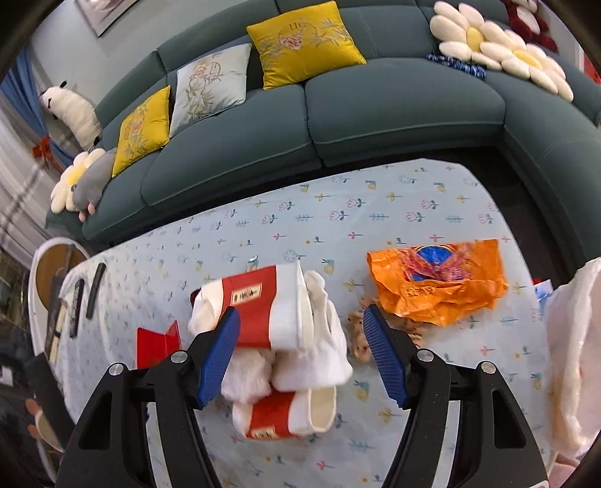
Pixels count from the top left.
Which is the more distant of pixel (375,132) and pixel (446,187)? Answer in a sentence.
Of pixel (375,132) and pixel (446,187), the more remote from the camera is pixel (375,132).
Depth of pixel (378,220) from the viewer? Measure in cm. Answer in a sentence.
The distance from the camera to pixel (378,220) is 27.1 centimetres.
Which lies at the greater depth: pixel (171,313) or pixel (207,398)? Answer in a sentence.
Comparing pixel (207,398) and pixel (171,313), the more distant object is pixel (171,313).
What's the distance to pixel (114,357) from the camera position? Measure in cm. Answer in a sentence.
The camera sees pixel (114,357) at a depth of 28.4 centimetres.
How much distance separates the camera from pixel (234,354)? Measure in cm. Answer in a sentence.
Pixel (234,354) lies at roughly 15.7 centimetres from the camera.
